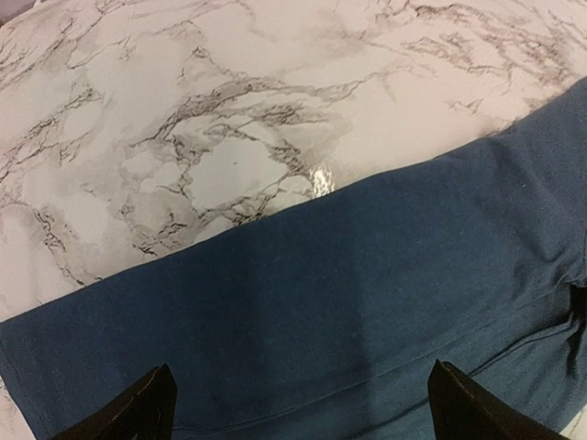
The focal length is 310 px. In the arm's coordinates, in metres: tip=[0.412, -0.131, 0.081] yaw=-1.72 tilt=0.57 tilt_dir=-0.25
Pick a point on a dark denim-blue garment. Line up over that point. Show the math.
Dark denim-blue garment: at (303, 324)
Going straight down, the gripper lands at: (294, 340)
Error right in the image ≈ 0.005 m
Error up in the image ≈ 0.009 m
Image right, in the arm's axes = (cos(yaw), sin(yaw)) = (cos(-1.72), sin(-1.72)) = (-0.149, -0.989)
Image up, in the arm's axes = (-sin(yaw), cos(yaw)) = (0.989, -0.149)
Move = error right × image right + error up × image up = 0.005 × (-0.149, -0.989) + 0.009 × (0.989, -0.149) = (0.008, -0.006) m
New position = tip + move = (0.412, -0.131) + (0.008, -0.006) = (0.420, -0.137) m
Length of the move = √(0.008² + (-0.006)²) = 0.010 m
Lined up already (within 0.02 m)? 0.010 < 0.02, so yes
